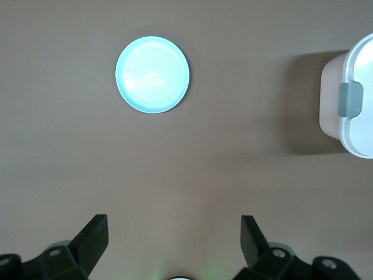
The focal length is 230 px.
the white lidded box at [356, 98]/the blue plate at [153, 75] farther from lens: the blue plate
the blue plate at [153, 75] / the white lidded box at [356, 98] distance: 44 centimetres
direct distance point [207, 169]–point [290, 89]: 30 centimetres
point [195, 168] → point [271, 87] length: 29 centimetres
